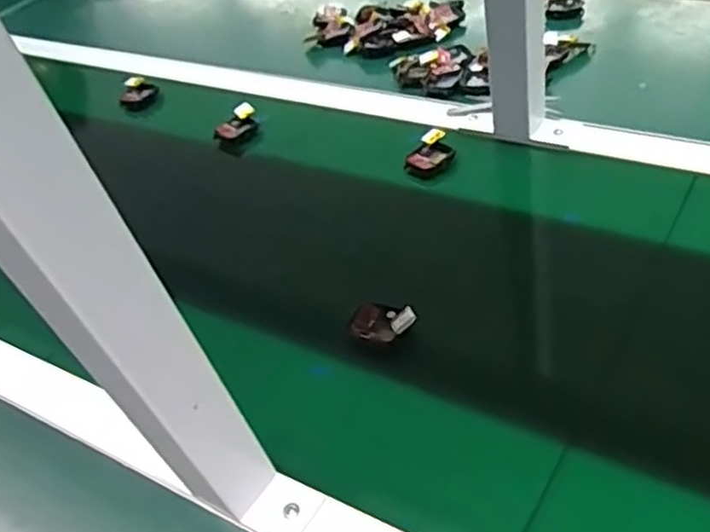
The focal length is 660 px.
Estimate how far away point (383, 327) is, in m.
0.49
